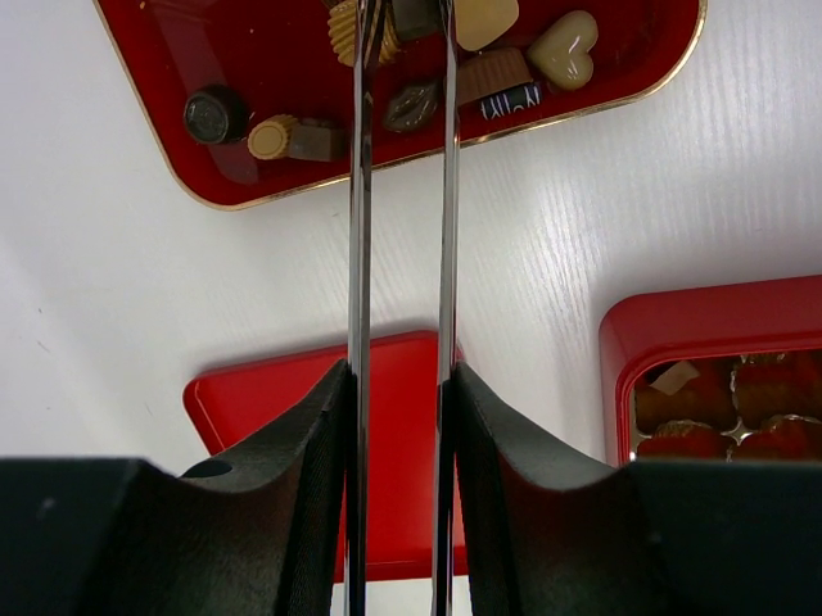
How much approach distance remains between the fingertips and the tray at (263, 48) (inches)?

Still 6.3 inches.

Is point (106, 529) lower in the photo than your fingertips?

Yes.

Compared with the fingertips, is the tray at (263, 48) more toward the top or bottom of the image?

The tray at (263, 48) is nearer the top of the image than the fingertips.

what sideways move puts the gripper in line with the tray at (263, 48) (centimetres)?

Should be 6.4 centimetres to the left.

